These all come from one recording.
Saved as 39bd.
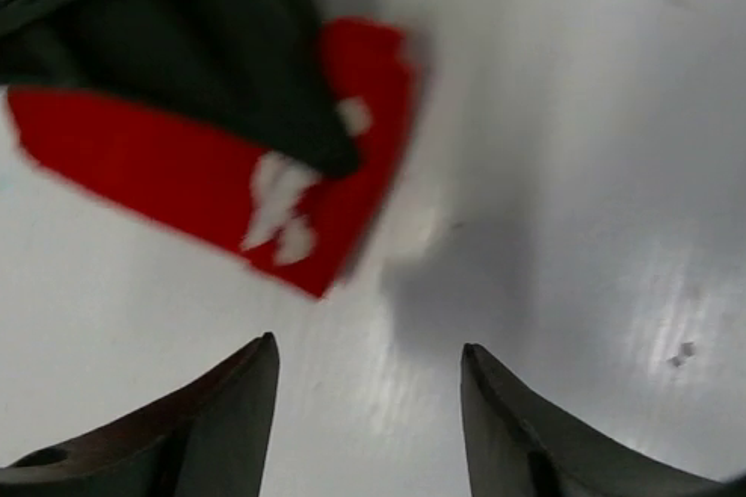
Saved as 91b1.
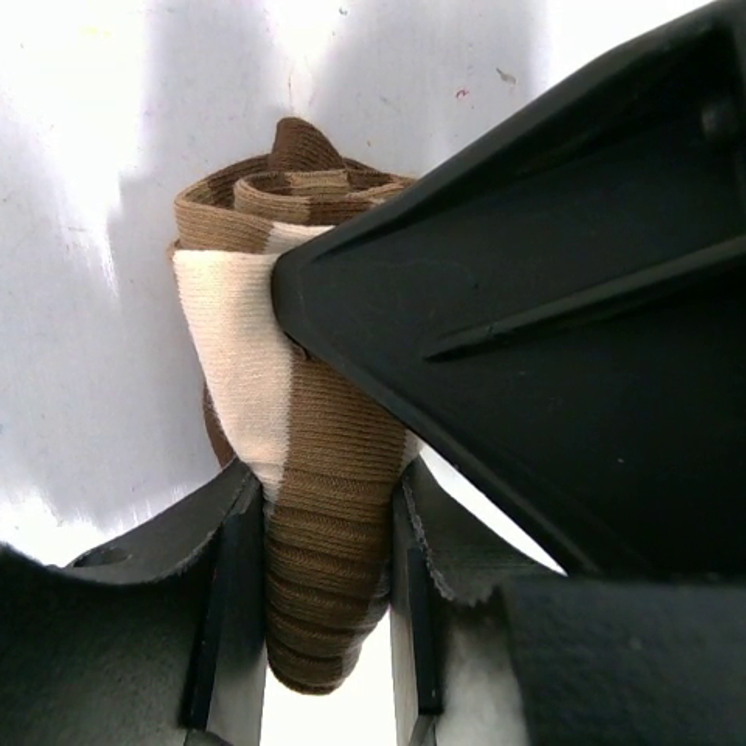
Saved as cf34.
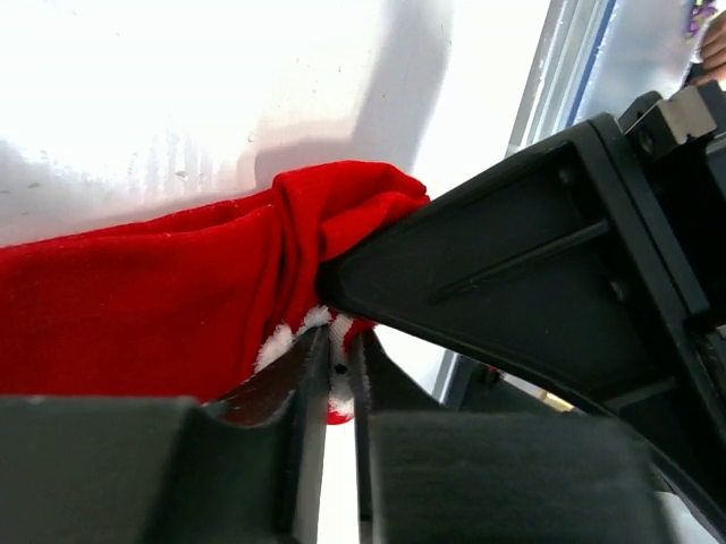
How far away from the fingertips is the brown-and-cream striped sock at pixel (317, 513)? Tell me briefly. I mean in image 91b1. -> approx 4.6 centimetres
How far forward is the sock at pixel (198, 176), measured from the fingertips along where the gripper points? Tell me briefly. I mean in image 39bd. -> 8.1 centimetres from the fingertips.
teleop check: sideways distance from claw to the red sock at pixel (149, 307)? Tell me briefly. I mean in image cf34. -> Approximately 4.0 centimetres to the left.
